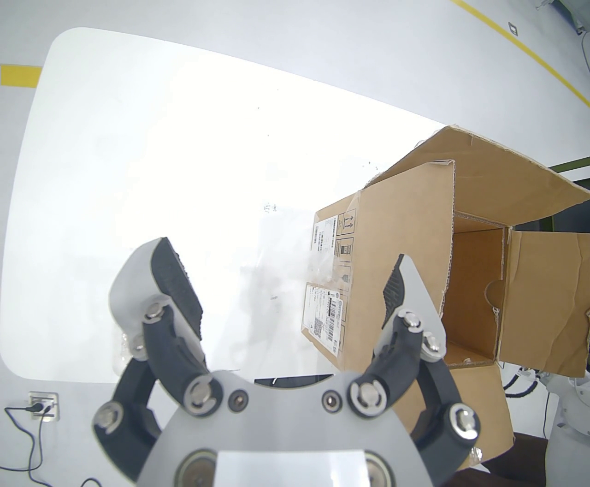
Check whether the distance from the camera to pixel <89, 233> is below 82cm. Yes.
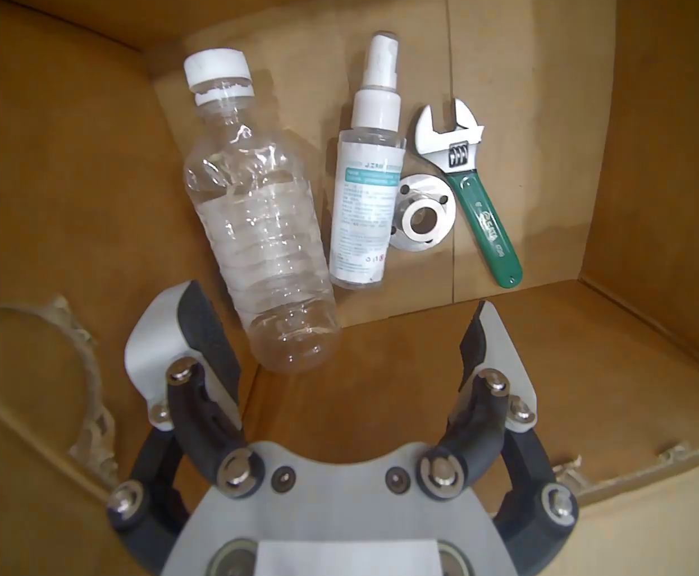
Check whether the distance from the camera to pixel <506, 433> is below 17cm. Yes.
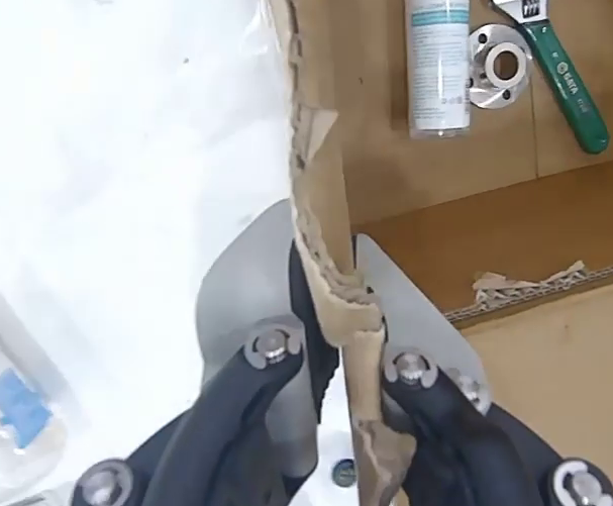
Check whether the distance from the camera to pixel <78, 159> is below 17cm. No.
